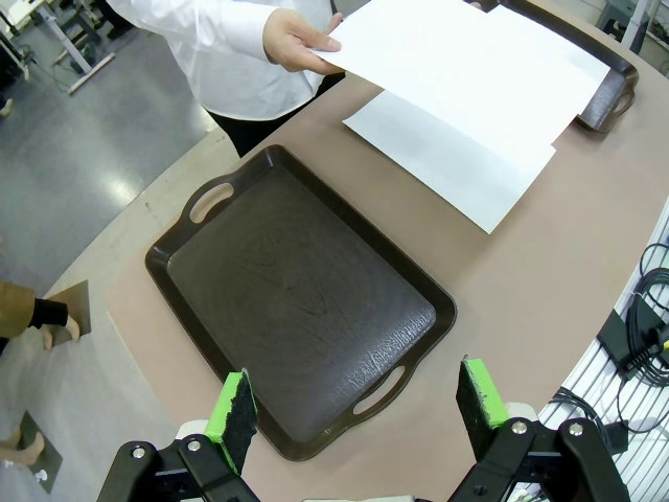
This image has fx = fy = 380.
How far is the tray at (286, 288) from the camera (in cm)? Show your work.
Actual span ~ 29.2 cm
Edge pixels: (216, 374), (368, 221)
Span in pixels = sqrt((368 - 216)**2 + (374 - 221)**2) = 216 px
Distance = focal length * actual span / span in pixels = 380 * 29.2 / 216 = 51.4 cm
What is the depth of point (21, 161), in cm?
211.1
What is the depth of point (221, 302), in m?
0.53
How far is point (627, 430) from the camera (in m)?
0.48
